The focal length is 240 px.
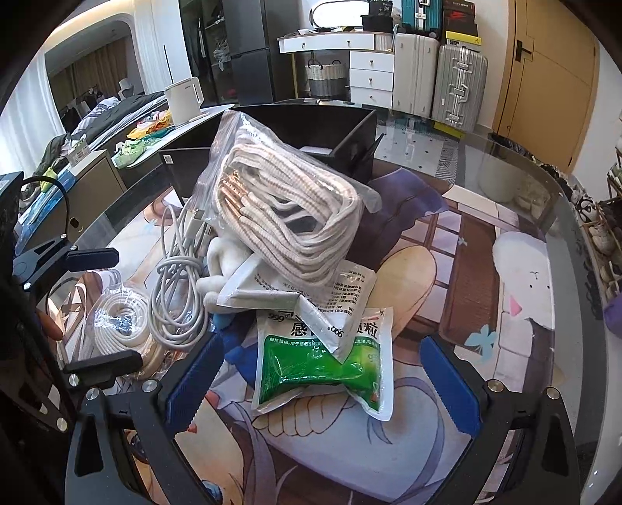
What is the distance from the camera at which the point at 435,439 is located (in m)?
0.09

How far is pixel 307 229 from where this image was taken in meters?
0.11

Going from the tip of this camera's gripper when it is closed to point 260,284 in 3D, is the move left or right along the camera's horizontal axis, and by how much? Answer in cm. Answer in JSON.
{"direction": "left", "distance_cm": 3.4}

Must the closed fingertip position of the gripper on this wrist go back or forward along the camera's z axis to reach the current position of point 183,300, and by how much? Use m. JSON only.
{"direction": "forward", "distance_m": 0.023}

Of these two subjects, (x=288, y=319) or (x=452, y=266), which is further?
(x=452, y=266)

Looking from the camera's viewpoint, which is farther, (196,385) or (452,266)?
(452,266)

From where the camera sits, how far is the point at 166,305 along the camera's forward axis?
13.1 cm

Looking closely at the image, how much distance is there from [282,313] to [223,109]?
1.12 m

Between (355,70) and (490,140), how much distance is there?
1.56 m

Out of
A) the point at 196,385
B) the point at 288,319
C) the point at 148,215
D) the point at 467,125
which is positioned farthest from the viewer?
the point at 467,125

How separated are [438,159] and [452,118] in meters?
1.48

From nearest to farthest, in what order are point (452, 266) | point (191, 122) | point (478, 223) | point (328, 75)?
point (452, 266)
point (478, 223)
point (191, 122)
point (328, 75)

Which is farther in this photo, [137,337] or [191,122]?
[191,122]

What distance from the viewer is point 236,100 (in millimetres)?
2009

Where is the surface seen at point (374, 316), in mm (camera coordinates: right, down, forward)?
(31, 28, 137)

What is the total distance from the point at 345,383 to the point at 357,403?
0.02 m

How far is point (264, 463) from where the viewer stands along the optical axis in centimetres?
9.0

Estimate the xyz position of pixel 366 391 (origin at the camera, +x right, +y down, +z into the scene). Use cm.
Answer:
(2.1, 5.7, 10.0)

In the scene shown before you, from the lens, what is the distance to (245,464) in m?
0.09

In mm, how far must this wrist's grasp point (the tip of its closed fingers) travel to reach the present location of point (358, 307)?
24

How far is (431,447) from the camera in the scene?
0.295 feet

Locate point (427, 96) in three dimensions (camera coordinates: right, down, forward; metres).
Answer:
(0.729, -1.210, 1.221)

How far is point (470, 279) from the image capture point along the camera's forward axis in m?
0.15

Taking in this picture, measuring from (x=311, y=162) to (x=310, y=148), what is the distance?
137 millimetres

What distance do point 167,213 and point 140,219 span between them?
45 mm

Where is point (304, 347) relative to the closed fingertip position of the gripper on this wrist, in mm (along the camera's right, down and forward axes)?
(-11, 4, -10)

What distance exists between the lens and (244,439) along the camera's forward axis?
0.321ft
